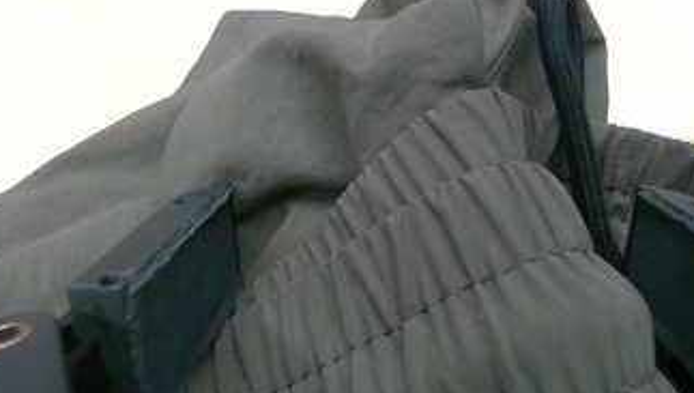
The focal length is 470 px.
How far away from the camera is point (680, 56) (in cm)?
22.5

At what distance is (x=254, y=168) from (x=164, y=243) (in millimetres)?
31

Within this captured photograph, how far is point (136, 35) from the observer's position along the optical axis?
23.1cm

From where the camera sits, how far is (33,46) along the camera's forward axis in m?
0.23

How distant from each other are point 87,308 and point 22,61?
207mm

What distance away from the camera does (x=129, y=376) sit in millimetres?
65

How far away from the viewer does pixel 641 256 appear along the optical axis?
81 mm

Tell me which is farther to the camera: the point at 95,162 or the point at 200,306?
the point at 95,162

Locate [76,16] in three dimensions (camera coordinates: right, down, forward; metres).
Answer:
(-0.133, -0.090, 0.238)

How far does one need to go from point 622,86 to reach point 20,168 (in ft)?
0.85

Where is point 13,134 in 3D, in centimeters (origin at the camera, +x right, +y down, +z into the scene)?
(-13.1, -2.5, 19.5)

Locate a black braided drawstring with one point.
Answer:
[570, 82]

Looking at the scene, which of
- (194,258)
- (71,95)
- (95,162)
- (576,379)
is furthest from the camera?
(71,95)

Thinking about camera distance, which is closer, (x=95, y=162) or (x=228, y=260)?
(x=228, y=260)

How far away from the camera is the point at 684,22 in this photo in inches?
9.53

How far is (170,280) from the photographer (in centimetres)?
7.1

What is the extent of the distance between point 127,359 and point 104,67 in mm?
191

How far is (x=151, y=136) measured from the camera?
0.15 meters
